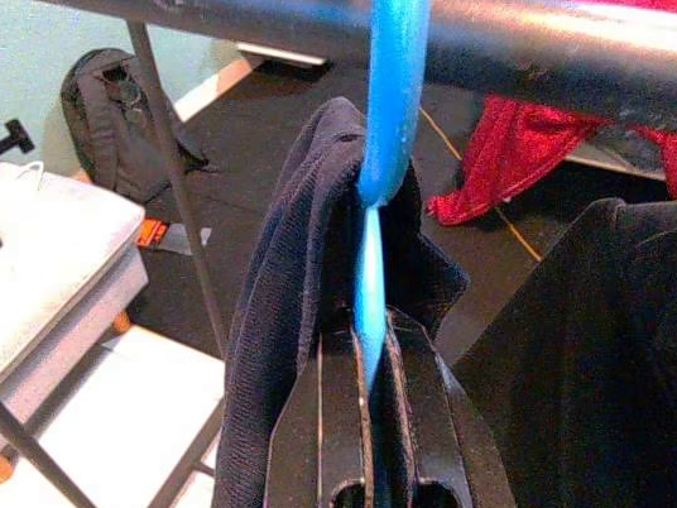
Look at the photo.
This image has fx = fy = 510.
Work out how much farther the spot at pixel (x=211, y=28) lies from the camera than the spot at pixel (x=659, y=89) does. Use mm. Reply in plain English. Compared with the spot at pixel (x=659, y=89), the spot at pixel (x=211, y=28) is farther from the lens by 35 mm.
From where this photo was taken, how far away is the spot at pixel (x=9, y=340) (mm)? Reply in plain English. The depth of the spot at pixel (x=9, y=340) is 762 mm.
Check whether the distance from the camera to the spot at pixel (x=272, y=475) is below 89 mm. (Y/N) Y
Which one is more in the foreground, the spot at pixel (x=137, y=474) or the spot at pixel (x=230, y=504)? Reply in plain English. Comparing how far the spot at pixel (x=137, y=474) and the spot at pixel (x=230, y=504) are from the camera, the nearer is the spot at pixel (x=230, y=504).
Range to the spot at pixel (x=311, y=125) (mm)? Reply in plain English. Judging by eye, the spot at pixel (x=311, y=125) is 152 mm from the camera.
